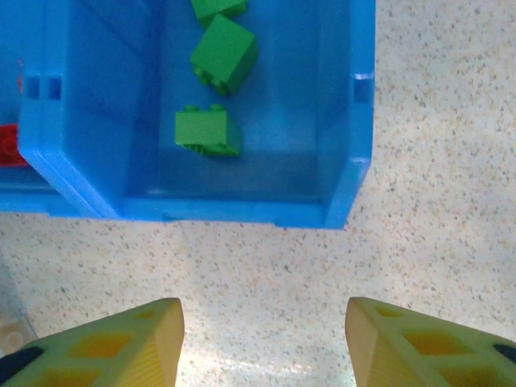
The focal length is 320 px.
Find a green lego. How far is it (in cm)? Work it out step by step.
Location: (224, 56)
Endpoints: (200, 42), (249, 70)
Size in pixels = √((249 − 200)² + (70 − 42)²) = 56 px
Real size ≈ 4.1 cm
Distance = focal length × real size / size in pixels = 320 × 4.1 / 56 = 23.4 cm
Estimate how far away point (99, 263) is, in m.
0.262
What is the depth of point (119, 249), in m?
0.260
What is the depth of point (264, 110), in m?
0.247
